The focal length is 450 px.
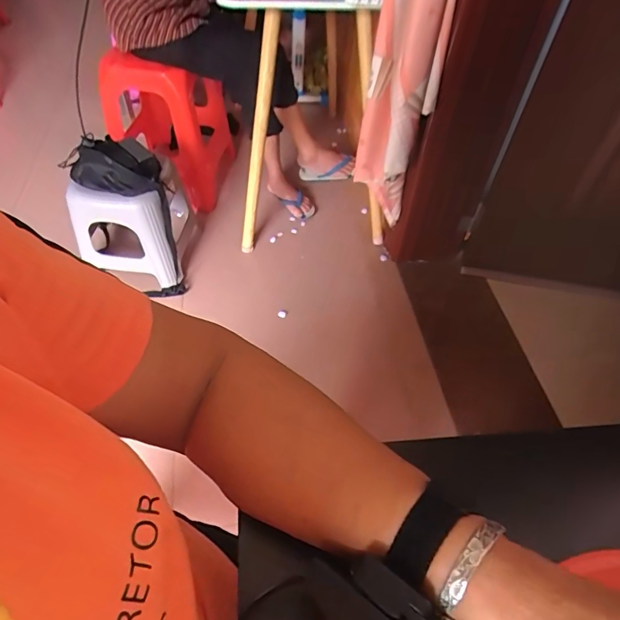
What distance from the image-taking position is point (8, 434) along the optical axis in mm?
171

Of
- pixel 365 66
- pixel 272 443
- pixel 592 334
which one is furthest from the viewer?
pixel 592 334

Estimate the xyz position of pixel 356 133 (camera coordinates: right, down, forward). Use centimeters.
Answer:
(20.5, -78.6, 198.0)

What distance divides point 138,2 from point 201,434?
133.8 centimetres

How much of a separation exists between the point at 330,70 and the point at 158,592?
2.155 meters

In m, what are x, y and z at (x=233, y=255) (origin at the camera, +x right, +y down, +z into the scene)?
(-0.353, -0.254, 2.067)

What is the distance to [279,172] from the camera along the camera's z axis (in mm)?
1658

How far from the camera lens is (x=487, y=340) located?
1514 mm

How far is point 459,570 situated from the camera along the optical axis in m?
0.200

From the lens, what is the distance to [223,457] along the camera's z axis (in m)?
0.277

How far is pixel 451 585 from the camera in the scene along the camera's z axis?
20.1 cm

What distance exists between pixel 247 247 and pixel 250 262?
48.8 centimetres

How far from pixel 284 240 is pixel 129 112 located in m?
0.878

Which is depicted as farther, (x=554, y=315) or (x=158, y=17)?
(x=554, y=315)

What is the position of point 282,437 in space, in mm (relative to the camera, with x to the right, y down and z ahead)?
(-16, 75, 262)

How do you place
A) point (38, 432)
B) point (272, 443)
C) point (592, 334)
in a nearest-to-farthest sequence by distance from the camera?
point (38, 432) < point (272, 443) < point (592, 334)

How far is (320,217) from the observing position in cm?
167.9

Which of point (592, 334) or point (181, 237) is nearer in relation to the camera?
point (592, 334)

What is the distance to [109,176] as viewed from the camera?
114.7cm

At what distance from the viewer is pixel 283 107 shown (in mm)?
1417

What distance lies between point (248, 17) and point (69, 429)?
1580 mm

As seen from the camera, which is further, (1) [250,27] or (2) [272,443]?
(1) [250,27]

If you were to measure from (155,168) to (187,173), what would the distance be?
1.053 ft
